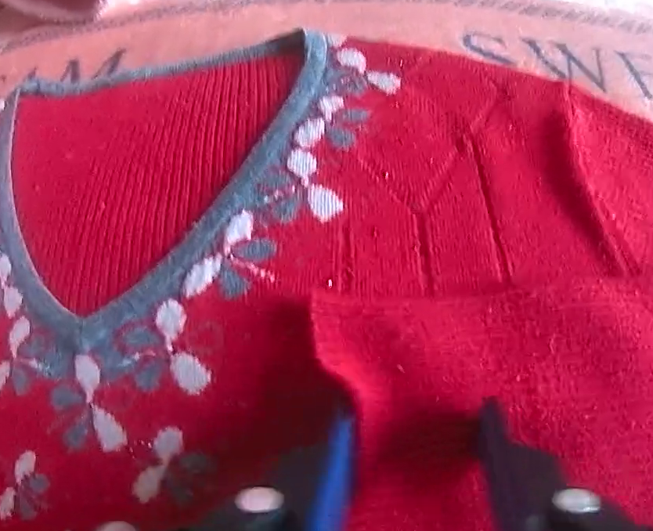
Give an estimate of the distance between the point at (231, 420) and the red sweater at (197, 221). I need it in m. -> 0.067
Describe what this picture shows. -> A red knitted garment with a grey V-shaped neckline and a white and grey leaf-like pattern lies partly folded on a pinkish surface with dark lettering, with dark gripper jaws in the foreground.
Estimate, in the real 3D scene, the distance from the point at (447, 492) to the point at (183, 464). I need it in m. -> 0.073
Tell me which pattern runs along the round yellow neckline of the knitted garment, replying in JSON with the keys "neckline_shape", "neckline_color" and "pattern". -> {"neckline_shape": "V-shaped, not round", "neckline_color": "grey, not yellow", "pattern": "white and grey leaf or petal shapes"}
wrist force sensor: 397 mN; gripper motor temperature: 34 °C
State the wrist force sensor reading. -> The wrist force sensor reads 397 mN.
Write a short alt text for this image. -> Gripper jaws reaching over a folded piece of patterned knitwear.
